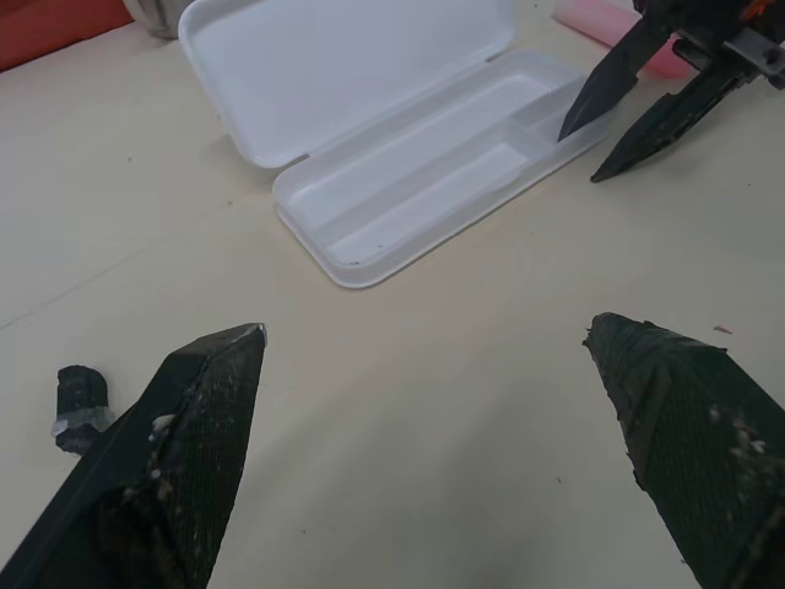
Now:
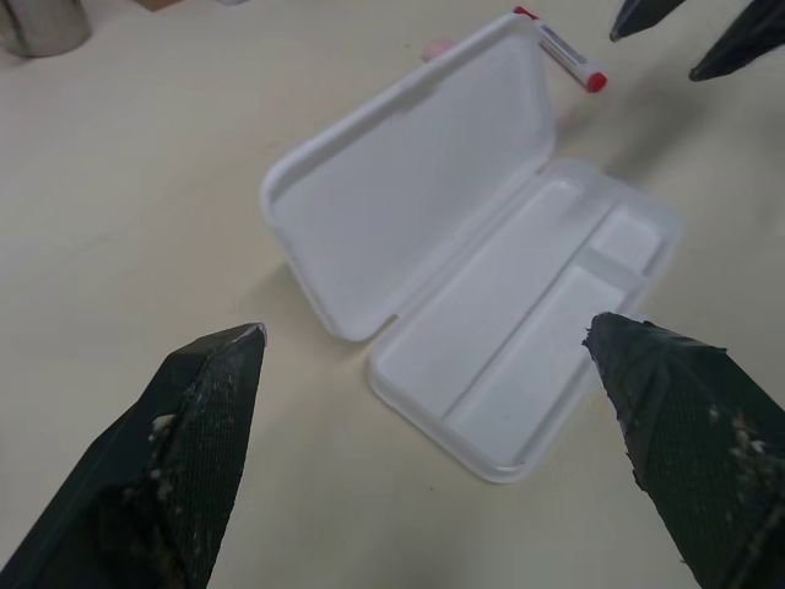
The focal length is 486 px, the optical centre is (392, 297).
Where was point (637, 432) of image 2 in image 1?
on the gripper
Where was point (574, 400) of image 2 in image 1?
hidden
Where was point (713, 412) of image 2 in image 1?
on the gripper
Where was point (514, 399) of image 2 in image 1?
hidden
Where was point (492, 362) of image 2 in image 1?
hidden
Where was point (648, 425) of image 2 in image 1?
on the gripper
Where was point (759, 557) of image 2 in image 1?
on the gripper
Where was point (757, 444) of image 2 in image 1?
on the gripper
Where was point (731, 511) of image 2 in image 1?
on the gripper
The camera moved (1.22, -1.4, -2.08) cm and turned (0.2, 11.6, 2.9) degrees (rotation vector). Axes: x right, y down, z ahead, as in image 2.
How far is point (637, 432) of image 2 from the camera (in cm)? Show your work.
In image 1: it moves with the camera, so can't triangulate
Depth by eye ≈ 8.3 cm
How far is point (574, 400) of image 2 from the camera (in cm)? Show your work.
In image 1: hidden, so can't triangulate
Depth by eye ≈ 22.9 cm
